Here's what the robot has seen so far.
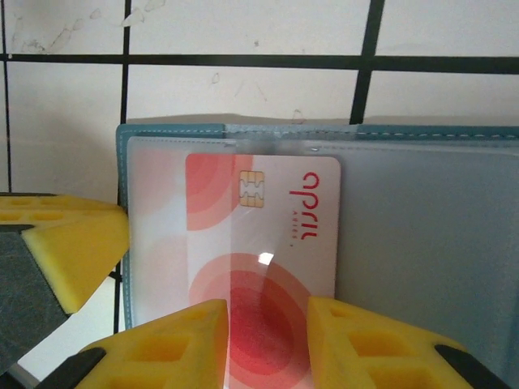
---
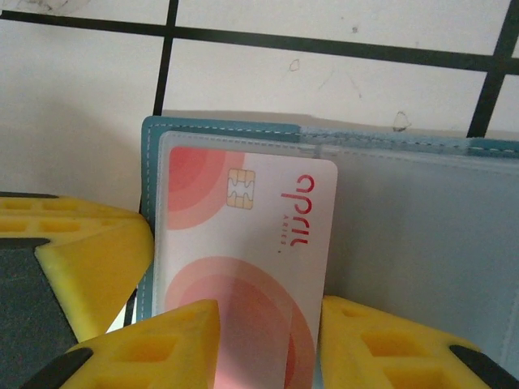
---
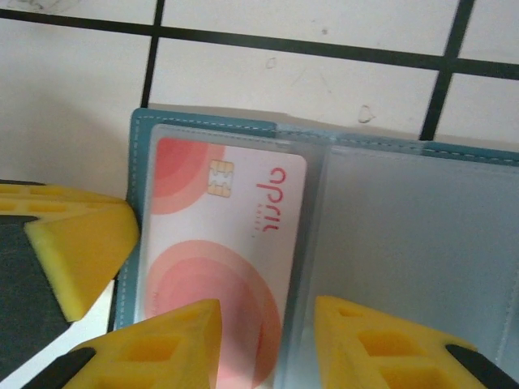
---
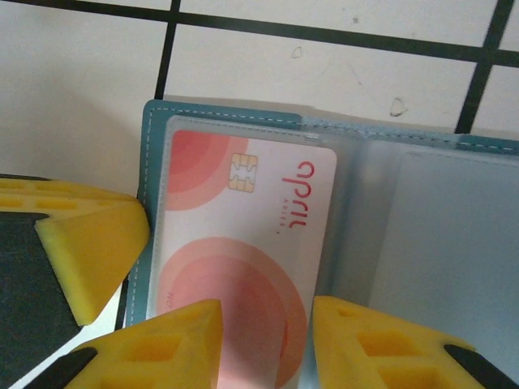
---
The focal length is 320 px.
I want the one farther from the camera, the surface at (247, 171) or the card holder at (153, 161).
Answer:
card holder at (153, 161)
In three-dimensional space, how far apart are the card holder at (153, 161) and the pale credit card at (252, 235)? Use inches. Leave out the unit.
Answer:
2
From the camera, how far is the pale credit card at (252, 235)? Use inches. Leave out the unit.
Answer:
4
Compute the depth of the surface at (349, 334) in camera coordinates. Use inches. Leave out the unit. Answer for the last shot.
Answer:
3
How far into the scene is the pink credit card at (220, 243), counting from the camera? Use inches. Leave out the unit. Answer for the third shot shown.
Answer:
4
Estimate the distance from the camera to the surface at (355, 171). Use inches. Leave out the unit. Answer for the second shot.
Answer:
3
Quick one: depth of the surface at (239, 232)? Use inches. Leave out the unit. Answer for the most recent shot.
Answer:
4
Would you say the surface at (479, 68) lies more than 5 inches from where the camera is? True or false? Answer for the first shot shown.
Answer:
False
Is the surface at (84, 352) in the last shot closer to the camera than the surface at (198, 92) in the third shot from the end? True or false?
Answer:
True
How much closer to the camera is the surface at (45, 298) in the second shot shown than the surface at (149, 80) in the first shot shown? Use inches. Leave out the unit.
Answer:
2
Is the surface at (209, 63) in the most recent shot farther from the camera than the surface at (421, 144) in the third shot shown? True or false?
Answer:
True
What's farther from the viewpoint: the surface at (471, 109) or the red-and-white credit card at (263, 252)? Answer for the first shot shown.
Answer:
red-and-white credit card at (263, 252)
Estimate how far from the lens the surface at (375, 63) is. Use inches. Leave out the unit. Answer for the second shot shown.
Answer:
3
